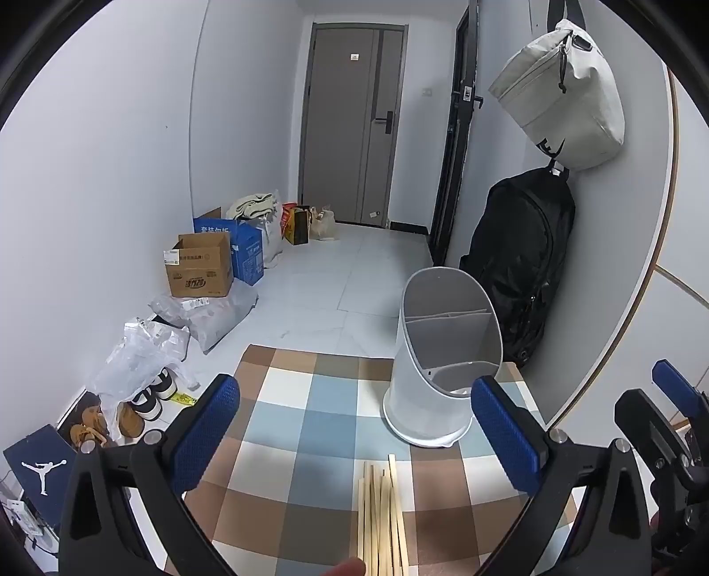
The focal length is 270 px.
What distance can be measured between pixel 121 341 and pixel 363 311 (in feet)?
3.444

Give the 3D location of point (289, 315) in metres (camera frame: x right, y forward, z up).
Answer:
(-0.286, 1.183, -0.057)

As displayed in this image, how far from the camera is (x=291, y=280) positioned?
57.23 inches

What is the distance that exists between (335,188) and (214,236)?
1.590 meters

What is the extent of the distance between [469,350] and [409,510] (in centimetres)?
18.6

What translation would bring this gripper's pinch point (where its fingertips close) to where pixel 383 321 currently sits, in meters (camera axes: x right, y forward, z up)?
(0.134, 1.084, -0.052)

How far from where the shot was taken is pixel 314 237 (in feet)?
6.541

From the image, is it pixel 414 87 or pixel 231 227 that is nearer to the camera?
pixel 231 227

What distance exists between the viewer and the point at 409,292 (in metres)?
0.261

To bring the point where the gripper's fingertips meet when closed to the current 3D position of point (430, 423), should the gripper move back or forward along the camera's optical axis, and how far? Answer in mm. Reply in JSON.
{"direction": "forward", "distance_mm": 121}

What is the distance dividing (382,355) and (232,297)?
65.4 centimetres

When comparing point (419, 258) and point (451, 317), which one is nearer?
point (451, 317)

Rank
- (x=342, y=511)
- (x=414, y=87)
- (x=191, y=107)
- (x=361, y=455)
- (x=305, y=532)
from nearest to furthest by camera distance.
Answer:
(x=305, y=532)
(x=342, y=511)
(x=361, y=455)
(x=191, y=107)
(x=414, y=87)

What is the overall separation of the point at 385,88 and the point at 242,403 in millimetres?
2474

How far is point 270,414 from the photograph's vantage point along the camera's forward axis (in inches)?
11.80

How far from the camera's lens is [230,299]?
3.436 feet

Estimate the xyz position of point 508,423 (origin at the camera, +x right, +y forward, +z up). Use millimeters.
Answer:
(50, 73, -39)

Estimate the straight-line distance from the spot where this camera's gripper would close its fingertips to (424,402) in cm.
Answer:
13.9

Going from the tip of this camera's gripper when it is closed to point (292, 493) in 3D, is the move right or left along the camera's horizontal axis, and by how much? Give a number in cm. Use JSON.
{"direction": "left", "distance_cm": 6.1}

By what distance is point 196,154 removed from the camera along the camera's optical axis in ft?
3.261

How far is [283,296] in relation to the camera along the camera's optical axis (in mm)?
1311

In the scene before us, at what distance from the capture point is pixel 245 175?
1.521 meters

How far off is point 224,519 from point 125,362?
725 mm

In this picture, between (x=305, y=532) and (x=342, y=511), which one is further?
(x=342, y=511)

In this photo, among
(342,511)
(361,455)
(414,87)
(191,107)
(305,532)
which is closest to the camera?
(305,532)

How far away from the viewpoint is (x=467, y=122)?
2.362ft

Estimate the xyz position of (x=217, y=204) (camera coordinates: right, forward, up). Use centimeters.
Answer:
(-74.6, 129.2, 53.5)
